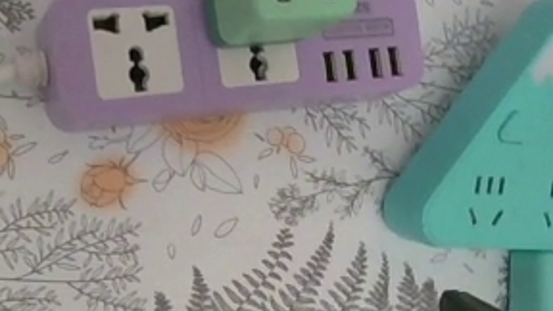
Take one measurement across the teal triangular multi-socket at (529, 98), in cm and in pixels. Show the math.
True span ~ 11.3 cm
Endpoints: (529, 6), (529, 248)
Span in the image = 248 - 6 = 242 px
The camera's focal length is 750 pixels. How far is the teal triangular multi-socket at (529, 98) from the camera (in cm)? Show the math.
Depth = focal length * true span / span in the image = 750 * 11.3 / 242 = 35.0 cm
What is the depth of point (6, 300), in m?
0.30
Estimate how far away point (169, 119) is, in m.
0.32
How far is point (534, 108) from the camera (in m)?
0.33
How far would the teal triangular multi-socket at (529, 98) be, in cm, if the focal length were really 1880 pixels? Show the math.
Depth = focal length * true span / span in the image = 1880 * 11.3 / 242 = 87.8 cm
